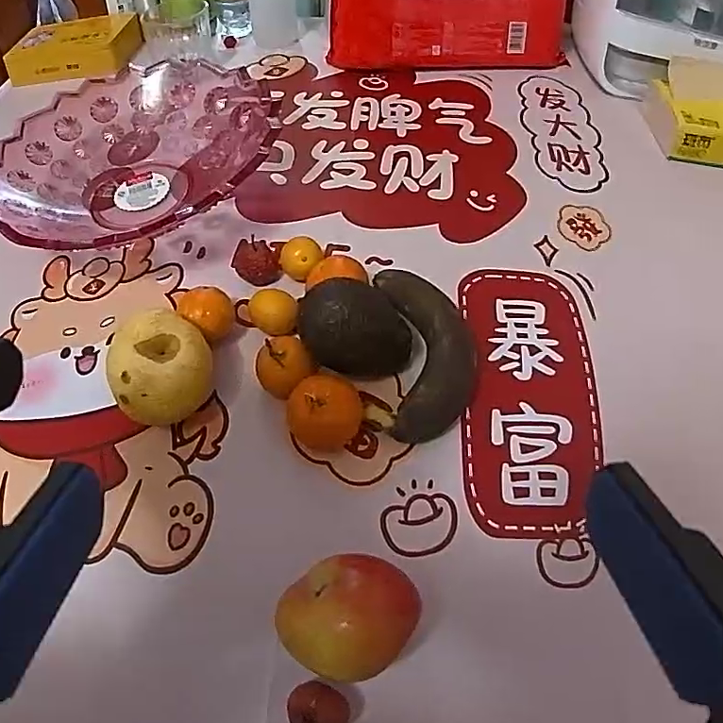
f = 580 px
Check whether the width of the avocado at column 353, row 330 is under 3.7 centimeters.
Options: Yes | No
No
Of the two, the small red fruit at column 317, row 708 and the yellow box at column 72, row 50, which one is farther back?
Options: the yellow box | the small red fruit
the yellow box
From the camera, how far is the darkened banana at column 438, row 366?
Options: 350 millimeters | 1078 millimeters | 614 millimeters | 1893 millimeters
350 millimeters
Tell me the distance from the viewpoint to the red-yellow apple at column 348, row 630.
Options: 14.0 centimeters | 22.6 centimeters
22.6 centimeters
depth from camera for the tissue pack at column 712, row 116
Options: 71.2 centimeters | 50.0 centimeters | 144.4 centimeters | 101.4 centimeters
50.0 centimeters
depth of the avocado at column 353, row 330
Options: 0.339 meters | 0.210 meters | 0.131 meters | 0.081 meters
0.339 meters
